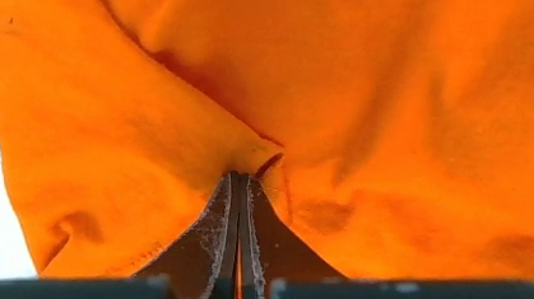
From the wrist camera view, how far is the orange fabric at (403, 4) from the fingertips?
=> 2.7 inches.
